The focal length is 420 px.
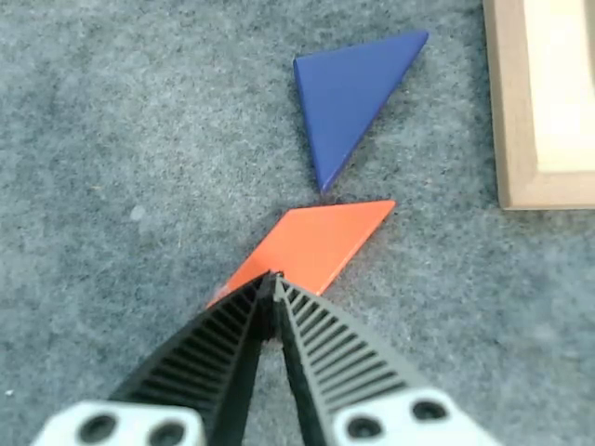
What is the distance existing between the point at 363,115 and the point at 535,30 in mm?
67

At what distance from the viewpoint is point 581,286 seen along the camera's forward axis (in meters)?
0.13

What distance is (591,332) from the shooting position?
127 mm

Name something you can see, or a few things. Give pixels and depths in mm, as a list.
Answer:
- dark blue triangle (349, 89): 139 mm
- orange parallelogram (317, 244): 132 mm
- tray (515, 103): 137 mm

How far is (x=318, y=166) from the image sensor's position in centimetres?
13.7

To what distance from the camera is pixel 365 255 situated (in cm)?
13.9

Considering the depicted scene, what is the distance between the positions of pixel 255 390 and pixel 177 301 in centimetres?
3.9

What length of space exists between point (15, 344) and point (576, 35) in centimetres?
21.9

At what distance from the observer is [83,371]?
141mm

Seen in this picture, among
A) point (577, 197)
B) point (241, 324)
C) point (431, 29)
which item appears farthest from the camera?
point (431, 29)

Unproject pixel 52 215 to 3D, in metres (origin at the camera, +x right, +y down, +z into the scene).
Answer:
(-0.088, -0.003, 0.152)

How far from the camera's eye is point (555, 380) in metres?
0.13

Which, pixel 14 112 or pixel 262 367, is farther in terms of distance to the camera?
pixel 14 112

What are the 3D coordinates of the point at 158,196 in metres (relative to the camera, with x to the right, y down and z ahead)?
(-0.049, -0.010, 0.149)

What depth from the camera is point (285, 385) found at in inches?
5.27

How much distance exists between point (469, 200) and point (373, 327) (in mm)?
52

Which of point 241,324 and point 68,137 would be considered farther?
point 68,137

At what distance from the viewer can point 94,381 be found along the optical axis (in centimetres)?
14.0
